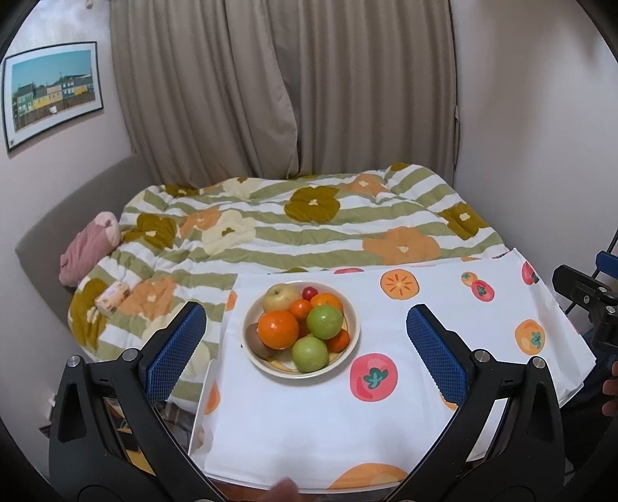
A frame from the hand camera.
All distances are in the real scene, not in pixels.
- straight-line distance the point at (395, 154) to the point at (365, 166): 0.21 metres
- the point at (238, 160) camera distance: 1.33 metres
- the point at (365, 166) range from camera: 1.40 metres
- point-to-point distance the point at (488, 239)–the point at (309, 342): 0.80 metres
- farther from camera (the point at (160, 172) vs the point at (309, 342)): the point at (160, 172)
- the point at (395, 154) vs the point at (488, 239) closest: the point at (488, 239)
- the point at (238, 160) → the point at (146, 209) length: 0.61 metres
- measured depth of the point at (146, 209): 1.05 metres
